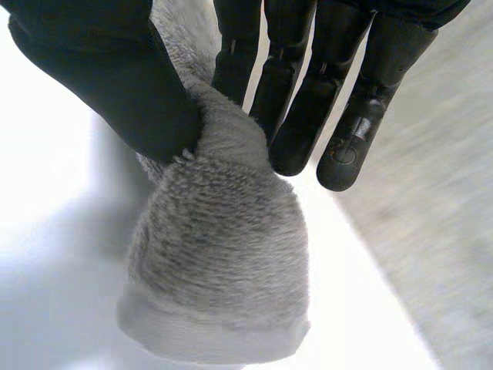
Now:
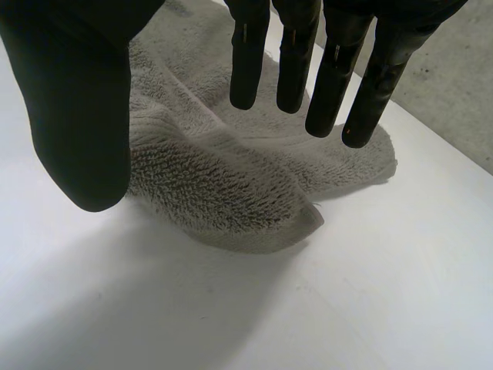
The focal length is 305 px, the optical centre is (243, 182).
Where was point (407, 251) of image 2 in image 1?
out of view
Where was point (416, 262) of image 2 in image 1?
out of view
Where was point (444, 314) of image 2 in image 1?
out of view
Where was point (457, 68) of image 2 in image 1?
[417, 223]
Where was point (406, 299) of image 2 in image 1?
out of view
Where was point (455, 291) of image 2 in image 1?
out of view
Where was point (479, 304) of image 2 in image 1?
out of view
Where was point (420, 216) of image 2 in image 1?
out of view
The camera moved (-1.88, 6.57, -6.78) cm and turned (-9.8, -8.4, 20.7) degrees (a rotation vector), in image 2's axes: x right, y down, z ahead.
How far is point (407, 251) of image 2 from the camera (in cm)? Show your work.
In image 1: out of view, so can't triangulate
Depth by eye ≈ 25.6 cm
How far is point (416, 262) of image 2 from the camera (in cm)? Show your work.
In image 1: out of view, so can't triangulate
Depth by eye ≈ 25.1 cm
